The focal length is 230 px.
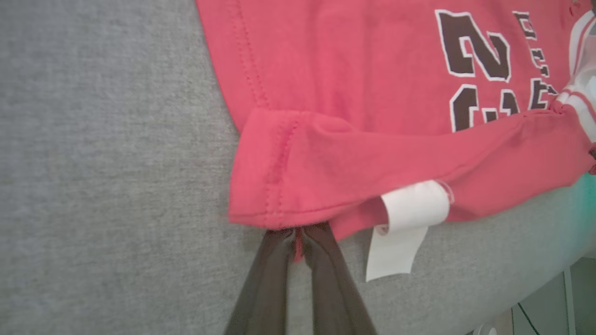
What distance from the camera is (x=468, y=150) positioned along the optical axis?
4.52 inches

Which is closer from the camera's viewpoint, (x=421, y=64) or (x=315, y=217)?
(x=315, y=217)

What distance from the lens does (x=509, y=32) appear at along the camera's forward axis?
0.163 meters

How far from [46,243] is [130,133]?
4.5 centimetres

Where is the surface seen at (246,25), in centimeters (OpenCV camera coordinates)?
(-2.1, -6.4, 9.4)

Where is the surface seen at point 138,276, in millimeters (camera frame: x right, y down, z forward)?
(-57, 36, 80)

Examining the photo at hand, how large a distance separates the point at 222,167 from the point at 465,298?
0.616 ft

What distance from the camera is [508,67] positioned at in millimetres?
162

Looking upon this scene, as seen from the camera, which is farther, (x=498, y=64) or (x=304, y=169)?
(x=498, y=64)

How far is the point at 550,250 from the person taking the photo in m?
0.212

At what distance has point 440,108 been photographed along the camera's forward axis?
0.434ft

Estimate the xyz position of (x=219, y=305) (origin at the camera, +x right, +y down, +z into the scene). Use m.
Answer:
(-0.032, 0.052, 0.091)

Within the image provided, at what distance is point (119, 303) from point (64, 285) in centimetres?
1.9

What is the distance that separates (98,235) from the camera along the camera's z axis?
7.6 cm

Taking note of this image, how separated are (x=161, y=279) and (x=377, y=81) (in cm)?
13.1

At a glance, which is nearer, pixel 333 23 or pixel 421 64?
pixel 333 23

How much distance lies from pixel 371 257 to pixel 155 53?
0.420 ft

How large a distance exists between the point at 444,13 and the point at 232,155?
0.160 metres

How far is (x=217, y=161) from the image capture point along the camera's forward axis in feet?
0.295

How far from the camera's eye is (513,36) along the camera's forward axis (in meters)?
0.164

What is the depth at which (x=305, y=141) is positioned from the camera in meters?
0.083

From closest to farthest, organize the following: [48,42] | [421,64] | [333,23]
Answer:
[48,42], [333,23], [421,64]

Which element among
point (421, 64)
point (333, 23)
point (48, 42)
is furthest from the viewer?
point (421, 64)
